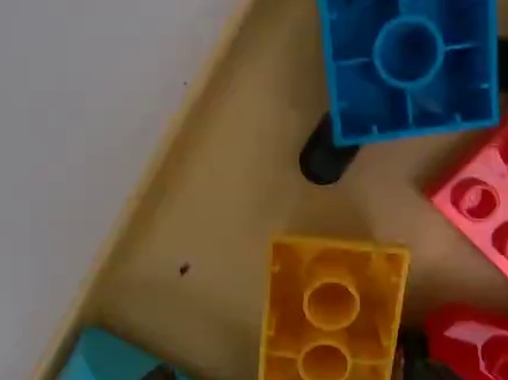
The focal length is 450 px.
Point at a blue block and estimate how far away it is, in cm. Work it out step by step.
Location: (409, 24)
Edge pixels: (325, 57), (497, 36)
Size in the image = sqrt((497 - 325)**2 + (57 - 36)**2) = 173 px
Actual size ~ 3.3 cm
Distance = focal length * actual size / size in the image = 450 * 3.3 / 173 = 8.6 cm
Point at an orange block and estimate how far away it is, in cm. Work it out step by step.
Location: (336, 292)
Edge pixels: (260, 349), (391, 365)
Size in the image = sqrt((391 - 260)**2 + (365 - 349)**2) = 132 px
Actual size ~ 3.3 cm
Distance = focal length * actual size / size in the image = 450 * 3.3 / 132 = 11.2 cm
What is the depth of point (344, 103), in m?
0.095
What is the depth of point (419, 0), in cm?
9.0
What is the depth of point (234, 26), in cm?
10.5
